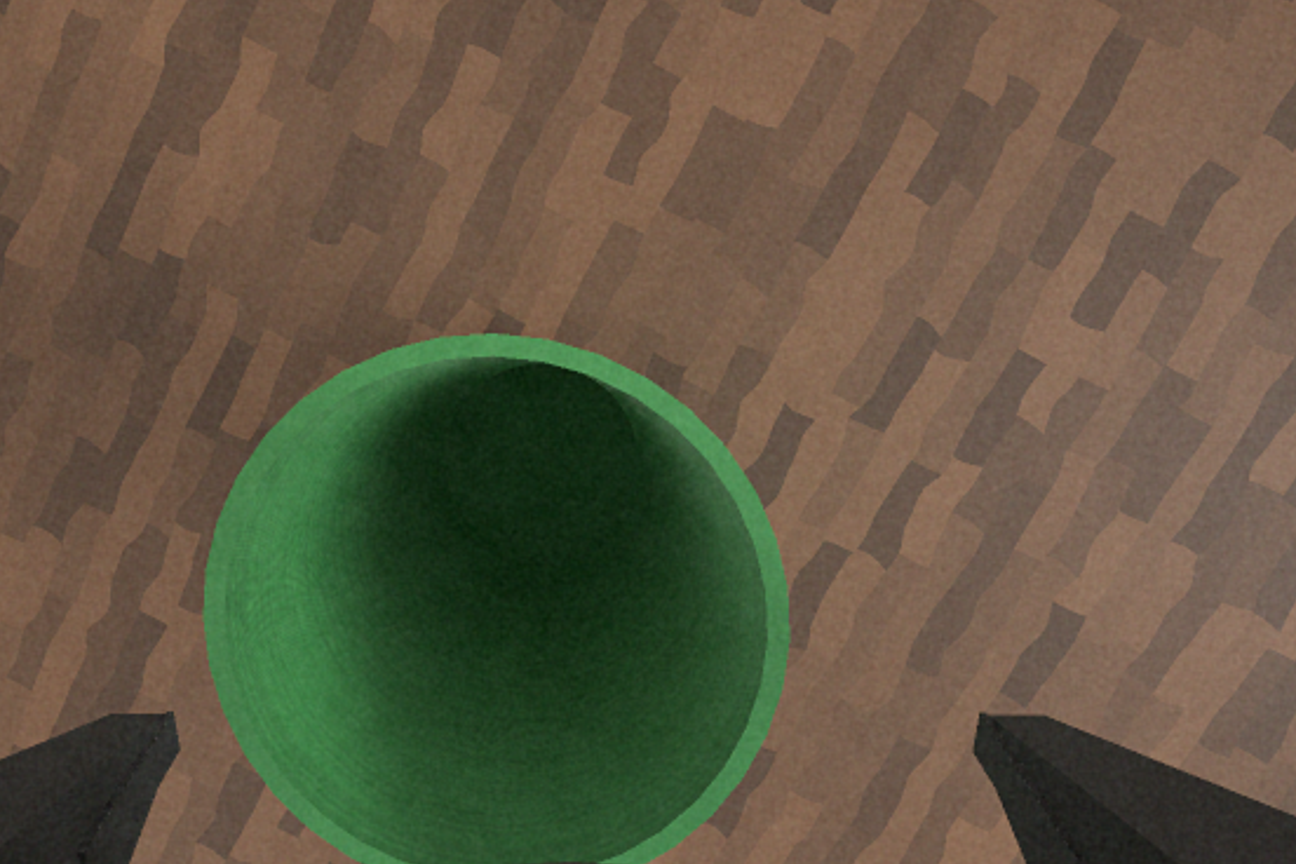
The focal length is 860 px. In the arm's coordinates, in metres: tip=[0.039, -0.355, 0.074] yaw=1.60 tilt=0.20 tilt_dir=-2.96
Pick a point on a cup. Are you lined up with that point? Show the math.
Cup: pixel (496, 611)
Where the gripper would land: (584, 487)
Error right in the picture ≈ -0.021 m
Error up in the picture ≈ -0.020 m
Picture right, in the arm's axes = (cos(yaw), sin(yaw)) = (cos(1.60), sin(1.60)) = (-0.029, 1.000)
Picture up, in the arm's axes = (-sin(yaw), cos(yaw)) = (-1.000, -0.029)
Move = error right × picture right + error up × picture up = -0.021 × (-0.029, 1.000) + (-0.020) × (-1.000, -0.029) = (0.021, -0.020) m
Goal = tip + move = (0.039, -0.355) + (0.021, -0.020) = (0.060, -0.375) m
Length of the move = √(0.021² + (-0.020)²) = 0.029 m
Lined up (within 0.02 m)? 0.029 ≥ 0.02, so no
